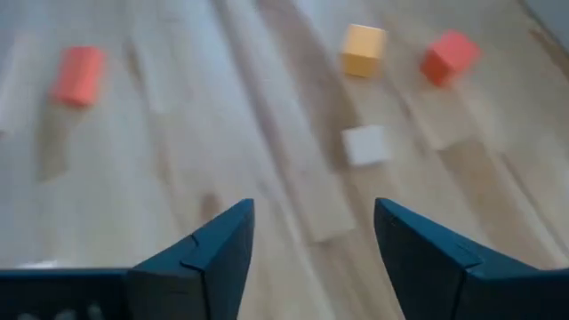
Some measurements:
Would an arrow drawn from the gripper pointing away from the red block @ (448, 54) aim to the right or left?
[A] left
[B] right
A
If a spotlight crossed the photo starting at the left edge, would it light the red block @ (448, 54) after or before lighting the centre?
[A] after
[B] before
A
